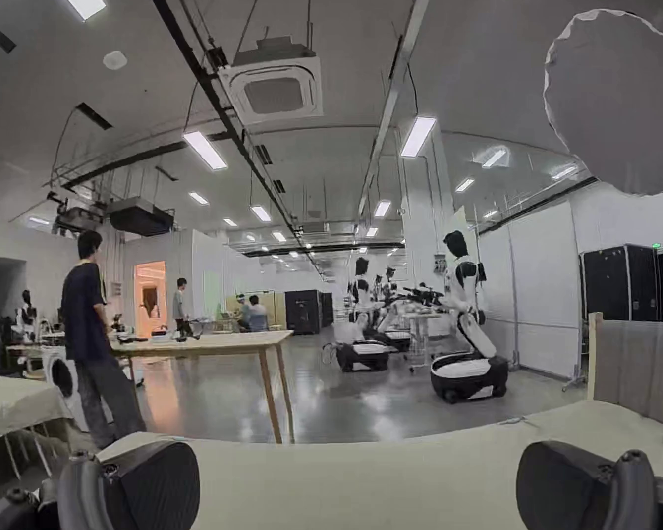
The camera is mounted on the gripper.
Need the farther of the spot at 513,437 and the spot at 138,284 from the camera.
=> The spot at 138,284.
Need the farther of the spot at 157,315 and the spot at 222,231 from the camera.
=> The spot at 222,231.
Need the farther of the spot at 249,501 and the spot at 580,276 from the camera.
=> The spot at 580,276.
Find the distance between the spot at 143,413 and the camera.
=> ~2.20 m.
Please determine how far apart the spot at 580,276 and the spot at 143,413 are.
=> ~6.04 m.
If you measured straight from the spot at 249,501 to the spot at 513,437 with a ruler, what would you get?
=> ~0.84 m.
